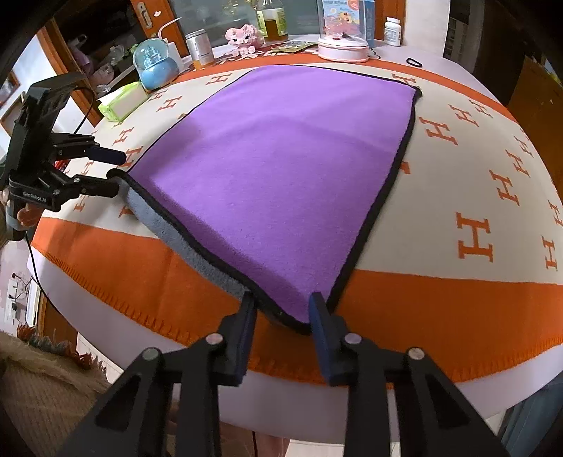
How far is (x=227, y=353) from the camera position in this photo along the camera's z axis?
0.233 ft

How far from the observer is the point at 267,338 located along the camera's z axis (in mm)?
132

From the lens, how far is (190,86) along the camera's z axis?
0.333 meters

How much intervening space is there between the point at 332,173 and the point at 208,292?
139 mm

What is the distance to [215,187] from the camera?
186 mm

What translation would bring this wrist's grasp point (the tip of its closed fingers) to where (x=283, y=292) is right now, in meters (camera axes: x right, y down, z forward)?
(0.000, -0.003, 0.011)

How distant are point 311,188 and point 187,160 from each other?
144mm

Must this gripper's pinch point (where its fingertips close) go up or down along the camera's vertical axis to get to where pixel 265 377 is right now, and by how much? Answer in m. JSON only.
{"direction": "down", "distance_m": 0.052}

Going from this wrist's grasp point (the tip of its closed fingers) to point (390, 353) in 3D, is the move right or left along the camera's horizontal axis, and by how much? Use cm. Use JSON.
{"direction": "right", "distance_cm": 4.1}

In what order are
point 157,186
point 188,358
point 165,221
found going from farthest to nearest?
point 157,186 → point 165,221 → point 188,358

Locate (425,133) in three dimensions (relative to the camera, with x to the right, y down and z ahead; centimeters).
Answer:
(17.1, -13.0, 19.1)

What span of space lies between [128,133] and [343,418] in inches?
20.00

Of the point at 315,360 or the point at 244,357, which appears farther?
the point at 315,360

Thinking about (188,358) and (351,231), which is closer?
(188,358)

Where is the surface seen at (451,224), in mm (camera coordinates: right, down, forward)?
(147, -15, 144)

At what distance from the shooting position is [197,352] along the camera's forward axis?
66 mm

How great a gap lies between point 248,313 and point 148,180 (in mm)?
208

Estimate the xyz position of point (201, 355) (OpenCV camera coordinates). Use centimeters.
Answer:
(-2.8, 4.0, 6.5)

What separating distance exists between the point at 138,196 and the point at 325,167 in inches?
7.03

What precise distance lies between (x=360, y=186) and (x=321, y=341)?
5.10 inches

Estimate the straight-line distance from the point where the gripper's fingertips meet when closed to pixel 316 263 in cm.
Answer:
3.5

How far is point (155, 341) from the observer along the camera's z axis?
139mm

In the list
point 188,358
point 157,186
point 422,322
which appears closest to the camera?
point 188,358

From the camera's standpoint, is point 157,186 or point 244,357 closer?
point 244,357

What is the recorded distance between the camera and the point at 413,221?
5.93 inches

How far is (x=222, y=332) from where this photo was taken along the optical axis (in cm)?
8.3

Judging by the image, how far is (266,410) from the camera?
111 mm
